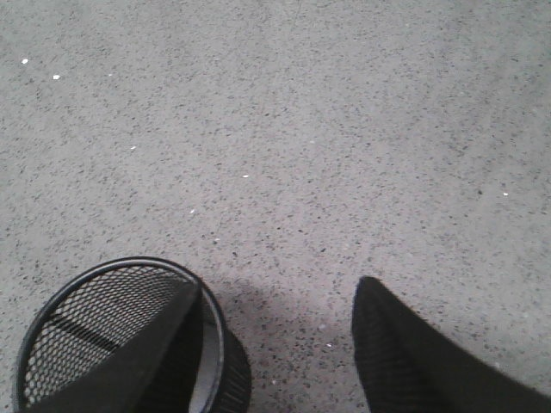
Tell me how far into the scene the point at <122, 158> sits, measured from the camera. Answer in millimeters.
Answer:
Close to 354 millimeters.
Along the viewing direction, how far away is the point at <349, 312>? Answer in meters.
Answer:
I'd estimate 0.273 meters.
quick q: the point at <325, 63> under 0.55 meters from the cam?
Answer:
Yes
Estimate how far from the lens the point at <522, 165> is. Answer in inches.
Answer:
About 12.7 inches.
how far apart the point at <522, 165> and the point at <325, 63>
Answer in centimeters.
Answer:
My estimate is 18.9 centimeters.
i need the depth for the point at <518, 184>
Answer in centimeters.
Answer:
31.4 centimeters or so.
